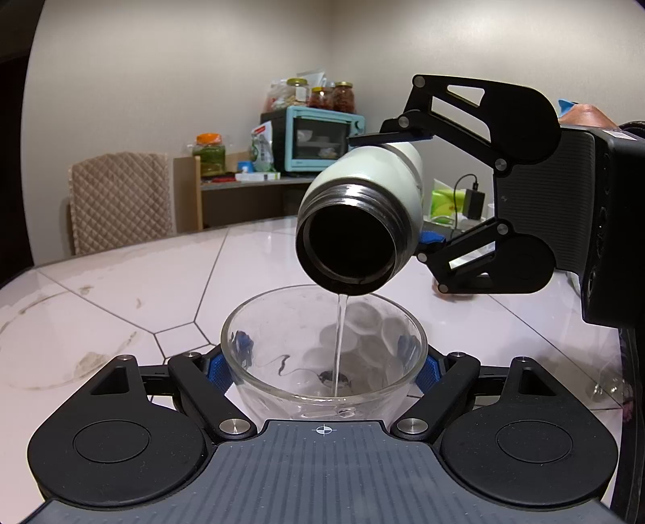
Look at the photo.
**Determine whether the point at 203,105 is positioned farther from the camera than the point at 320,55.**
No

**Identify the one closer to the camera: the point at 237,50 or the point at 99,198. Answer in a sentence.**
The point at 99,198 is in front.

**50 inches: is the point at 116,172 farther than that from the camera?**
No

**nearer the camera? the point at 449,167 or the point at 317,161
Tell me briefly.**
the point at 449,167

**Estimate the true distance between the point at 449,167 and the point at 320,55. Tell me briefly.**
Just about 39.7 inches.

